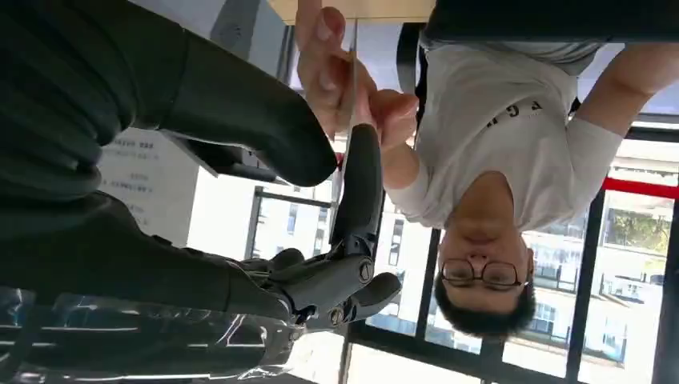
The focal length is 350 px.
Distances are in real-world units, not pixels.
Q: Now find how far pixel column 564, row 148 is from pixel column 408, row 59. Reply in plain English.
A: Straight-line distance, pixel column 408, row 59 to pixel column 564, row 148: 40.7 cm.
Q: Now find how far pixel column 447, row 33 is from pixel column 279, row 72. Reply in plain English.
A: Straight-line distance, pixel column 279, row 72 to pixel column 447, row 33: 113.1 cm.
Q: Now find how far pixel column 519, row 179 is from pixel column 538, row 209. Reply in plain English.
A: Straight-line distance, pixel column 538, row 209 to pixel column 519, row 179: 7.5 cm.
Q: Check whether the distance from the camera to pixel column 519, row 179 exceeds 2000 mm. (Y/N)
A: N
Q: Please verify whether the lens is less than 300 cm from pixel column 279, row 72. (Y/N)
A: Y
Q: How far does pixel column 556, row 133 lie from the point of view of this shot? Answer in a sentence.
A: From the lens, pixel column 556, row 133 is about 71.4 cm away.
